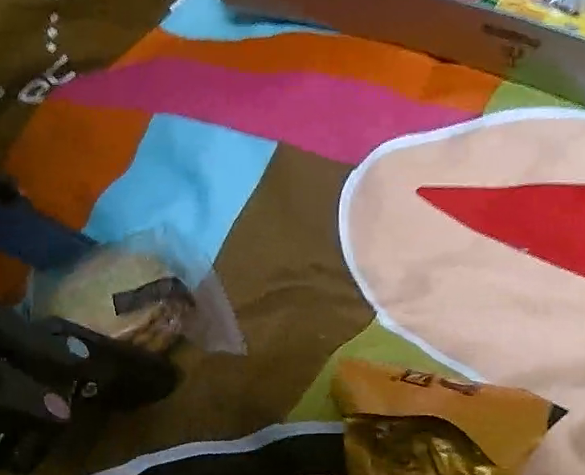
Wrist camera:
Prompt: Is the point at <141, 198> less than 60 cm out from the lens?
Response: Yes

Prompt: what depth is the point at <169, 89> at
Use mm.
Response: 264 mm

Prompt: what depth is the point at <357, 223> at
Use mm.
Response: 214 mm

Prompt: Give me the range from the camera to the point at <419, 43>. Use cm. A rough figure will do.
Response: 25 cm

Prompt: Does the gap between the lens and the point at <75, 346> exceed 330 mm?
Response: No

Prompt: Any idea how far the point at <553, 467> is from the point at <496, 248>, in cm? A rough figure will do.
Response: 8 cm

